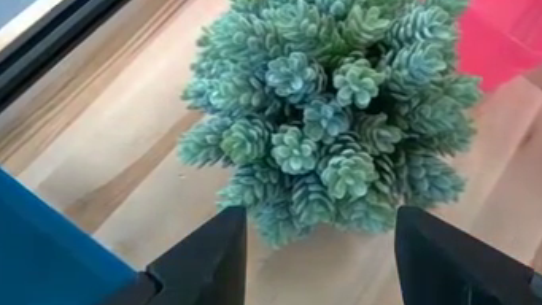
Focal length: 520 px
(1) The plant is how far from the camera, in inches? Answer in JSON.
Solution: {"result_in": 8.1}
